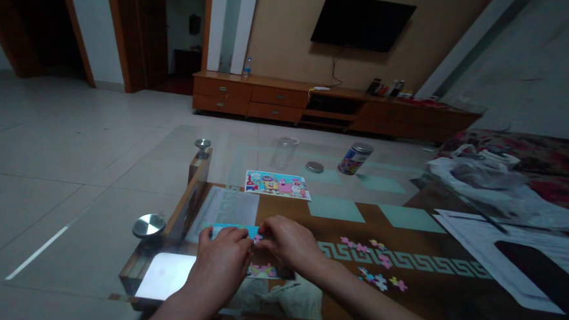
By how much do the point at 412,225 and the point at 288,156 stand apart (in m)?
0.332

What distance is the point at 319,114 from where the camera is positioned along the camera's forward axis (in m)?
1.789

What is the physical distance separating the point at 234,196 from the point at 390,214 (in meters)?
0.538

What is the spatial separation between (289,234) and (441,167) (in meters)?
0.702

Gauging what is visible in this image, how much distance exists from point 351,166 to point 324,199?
174mm

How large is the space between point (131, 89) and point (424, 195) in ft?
8.347

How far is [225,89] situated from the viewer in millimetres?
1505

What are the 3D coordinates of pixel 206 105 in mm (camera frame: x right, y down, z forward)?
(-669, -615, 1594)

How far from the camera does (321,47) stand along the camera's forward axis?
172.1 centimetres

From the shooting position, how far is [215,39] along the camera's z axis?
147.0cm

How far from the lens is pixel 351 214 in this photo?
1.664 ft

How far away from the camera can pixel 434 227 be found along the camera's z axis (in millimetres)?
553

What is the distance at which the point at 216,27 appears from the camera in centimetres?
141.1

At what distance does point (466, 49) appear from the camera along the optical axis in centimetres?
177.8

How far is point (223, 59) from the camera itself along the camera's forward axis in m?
1.600

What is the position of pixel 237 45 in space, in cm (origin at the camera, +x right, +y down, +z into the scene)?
(-38.5, -127.8, 154.1)

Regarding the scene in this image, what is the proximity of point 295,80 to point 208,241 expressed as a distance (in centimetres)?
196.4

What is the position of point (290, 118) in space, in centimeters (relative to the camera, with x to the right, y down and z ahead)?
(4.8, -48.4, 176.9)
